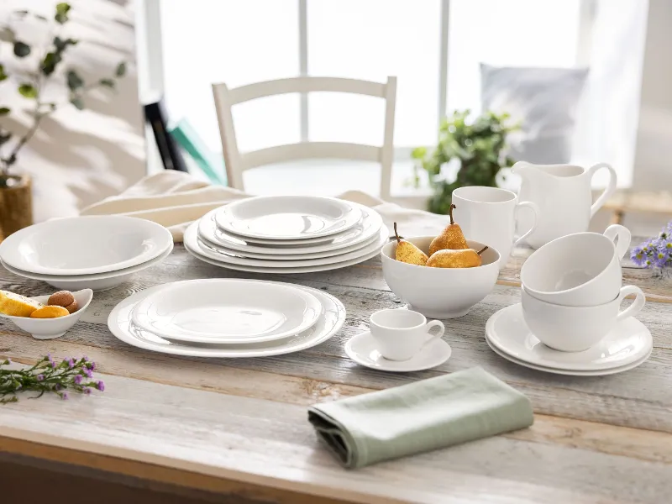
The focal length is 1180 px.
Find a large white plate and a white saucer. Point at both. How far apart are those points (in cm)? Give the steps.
Large white plate: pixel (223, 351), depth ≈ 140.9 cm
White saucer: pixel (549, 359), depth ≈ 137.7 cm
Difference in the image plane ≈ 38.2 cm
Depth difference = 140.9 - 137.7 = 3.2 cm
Total distance = sqrt(difference in the image plane^2 + depth difference^2) = sqrt(38.2^2 + 3.2^2) = 38.3 cm
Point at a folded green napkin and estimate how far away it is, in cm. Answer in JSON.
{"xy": [419, 417], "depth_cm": 124.2}
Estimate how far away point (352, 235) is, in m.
1.741
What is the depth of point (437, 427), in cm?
122.3
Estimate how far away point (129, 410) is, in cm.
129.3
